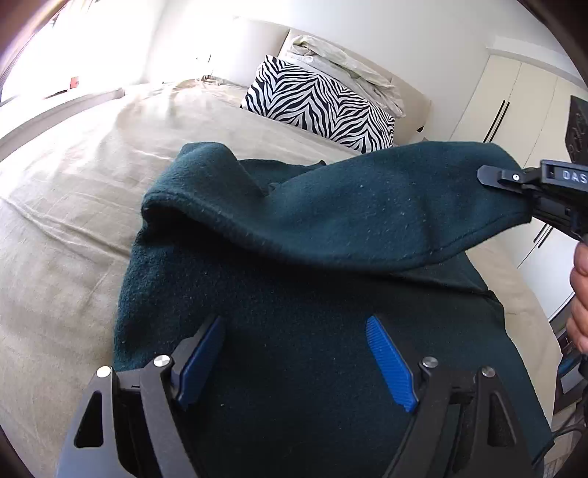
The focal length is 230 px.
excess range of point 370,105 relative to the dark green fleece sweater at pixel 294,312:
59.0 centimetres
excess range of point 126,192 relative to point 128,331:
7.5 centimetres
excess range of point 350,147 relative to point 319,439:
63.0 centimetres
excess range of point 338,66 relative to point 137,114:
38.8 centimetres
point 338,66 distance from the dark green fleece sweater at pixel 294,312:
100.9 centimetres
